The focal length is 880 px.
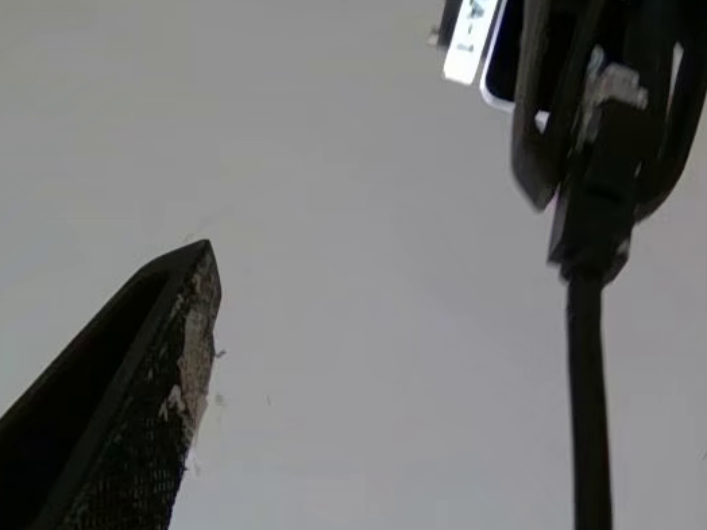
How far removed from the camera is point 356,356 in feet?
1.654

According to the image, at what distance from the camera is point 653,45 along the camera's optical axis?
0.162m

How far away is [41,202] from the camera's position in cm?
49.4

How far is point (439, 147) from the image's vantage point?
565 mm

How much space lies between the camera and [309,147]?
0.544 m

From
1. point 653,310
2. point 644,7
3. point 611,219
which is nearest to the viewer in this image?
point 611,219

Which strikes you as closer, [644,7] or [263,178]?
[644,7]

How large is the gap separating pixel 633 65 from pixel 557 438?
38.8 centimetres

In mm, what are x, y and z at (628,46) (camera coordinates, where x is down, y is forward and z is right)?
(-42, 165, 53)

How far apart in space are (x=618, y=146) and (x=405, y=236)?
0.393m

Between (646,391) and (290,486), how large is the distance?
0.768ft

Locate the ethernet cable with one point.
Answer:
[590, 487]

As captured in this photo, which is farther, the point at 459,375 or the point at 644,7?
the point at 459,375

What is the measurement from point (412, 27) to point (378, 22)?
24 millimetres

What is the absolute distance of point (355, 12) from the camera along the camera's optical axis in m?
0.586

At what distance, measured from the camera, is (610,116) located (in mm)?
147

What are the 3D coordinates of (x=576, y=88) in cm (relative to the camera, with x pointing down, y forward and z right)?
(-3.3, 15.8, 4.1)

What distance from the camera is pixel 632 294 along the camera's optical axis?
0.562 meters
